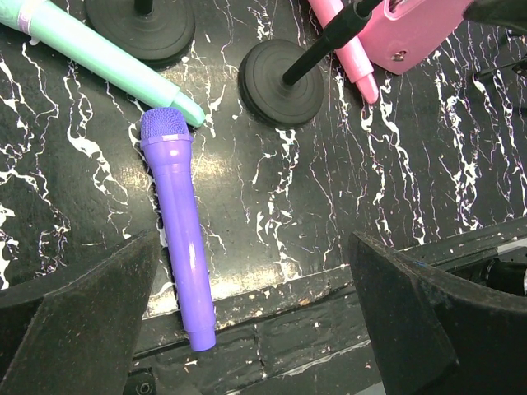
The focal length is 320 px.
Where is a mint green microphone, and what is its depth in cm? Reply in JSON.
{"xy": [39, 18], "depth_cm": 27.2}
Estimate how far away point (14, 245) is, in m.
0.279
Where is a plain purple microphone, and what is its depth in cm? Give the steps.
Pixel: (167, 140)
Edge pixels: (158, 107), (215, 342)
Span in the image = √((215 - 158)² + (342 - 107)²) = 242 px
Physical span ≈ 23.0 cm
Distance from the camera = focal length · physical span / span in the image = 320 · 23.0 / 242 = 30.4 cm
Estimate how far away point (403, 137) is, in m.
0.463
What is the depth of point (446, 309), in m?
0.074
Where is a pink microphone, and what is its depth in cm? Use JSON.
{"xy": [354, 59], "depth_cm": 40.8}
